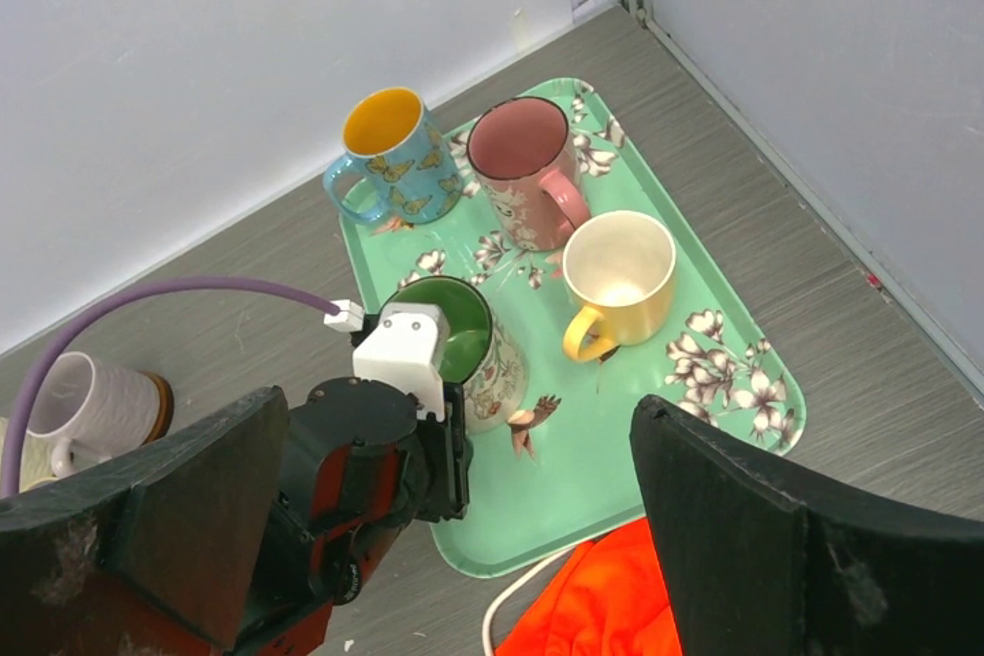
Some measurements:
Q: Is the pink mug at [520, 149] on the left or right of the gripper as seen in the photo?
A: right
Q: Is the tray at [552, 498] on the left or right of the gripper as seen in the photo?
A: right
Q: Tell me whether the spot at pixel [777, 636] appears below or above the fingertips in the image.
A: below
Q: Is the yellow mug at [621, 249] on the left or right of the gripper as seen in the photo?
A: right
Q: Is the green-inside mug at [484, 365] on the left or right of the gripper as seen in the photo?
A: right
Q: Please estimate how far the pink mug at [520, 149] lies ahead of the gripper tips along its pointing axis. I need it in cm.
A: ~36.4 cm
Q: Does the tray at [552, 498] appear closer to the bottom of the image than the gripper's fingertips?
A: yes
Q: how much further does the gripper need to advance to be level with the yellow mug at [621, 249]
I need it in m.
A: ~0.273 m
